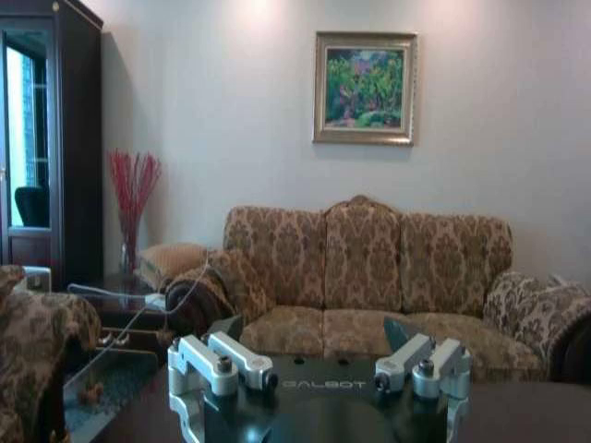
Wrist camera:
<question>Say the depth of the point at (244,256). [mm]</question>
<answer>1946</answer>
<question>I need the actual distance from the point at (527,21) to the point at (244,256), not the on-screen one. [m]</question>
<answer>2.465</answer>
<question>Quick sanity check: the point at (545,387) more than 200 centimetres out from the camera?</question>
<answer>no</answer>
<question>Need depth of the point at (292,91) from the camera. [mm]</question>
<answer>2398</answer>
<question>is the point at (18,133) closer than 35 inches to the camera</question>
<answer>no</answer>
